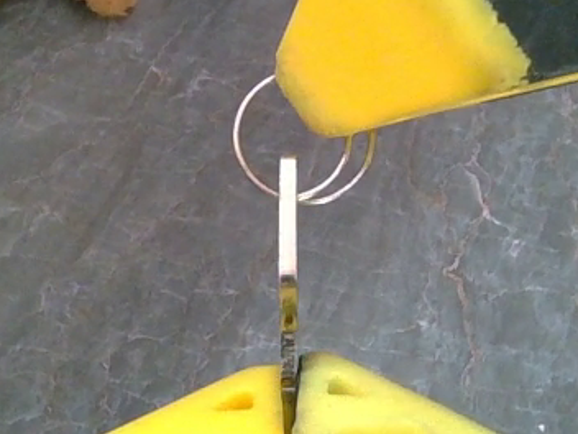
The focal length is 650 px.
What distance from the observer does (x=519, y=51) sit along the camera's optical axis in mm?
75

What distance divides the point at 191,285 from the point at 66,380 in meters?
0.07

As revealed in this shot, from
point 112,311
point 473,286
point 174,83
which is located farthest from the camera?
point 174,83

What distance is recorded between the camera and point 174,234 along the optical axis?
1.069ft

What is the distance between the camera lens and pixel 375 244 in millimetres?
333

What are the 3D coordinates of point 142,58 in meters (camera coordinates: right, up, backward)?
(-0.095, 0.103, -0.411)

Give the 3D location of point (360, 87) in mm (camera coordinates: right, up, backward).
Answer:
(10, 18, -91)

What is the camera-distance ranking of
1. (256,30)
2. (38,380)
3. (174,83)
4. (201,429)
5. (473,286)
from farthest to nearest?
(256,30) → (174,83) → (473,286) → (38,380) → (201,429)

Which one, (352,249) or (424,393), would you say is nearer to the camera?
(424,393)

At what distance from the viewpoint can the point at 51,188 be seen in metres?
0.34

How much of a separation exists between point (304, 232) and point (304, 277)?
27 millimetres

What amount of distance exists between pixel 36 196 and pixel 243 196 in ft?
0.35

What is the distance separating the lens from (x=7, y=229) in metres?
0.32

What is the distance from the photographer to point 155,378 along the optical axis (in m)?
0.28

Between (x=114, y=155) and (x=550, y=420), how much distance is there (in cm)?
25.1

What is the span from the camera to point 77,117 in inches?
14.62

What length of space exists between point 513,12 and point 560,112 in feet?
1.23

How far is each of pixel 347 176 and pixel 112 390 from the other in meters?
0.17

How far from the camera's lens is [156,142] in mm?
365

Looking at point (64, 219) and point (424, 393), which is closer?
point (424, 393)

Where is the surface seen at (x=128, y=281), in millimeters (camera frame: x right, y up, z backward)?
(-75, -30, -306)

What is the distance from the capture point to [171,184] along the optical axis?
34.6cm

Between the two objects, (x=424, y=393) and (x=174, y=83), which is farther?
(x=174, y=83)
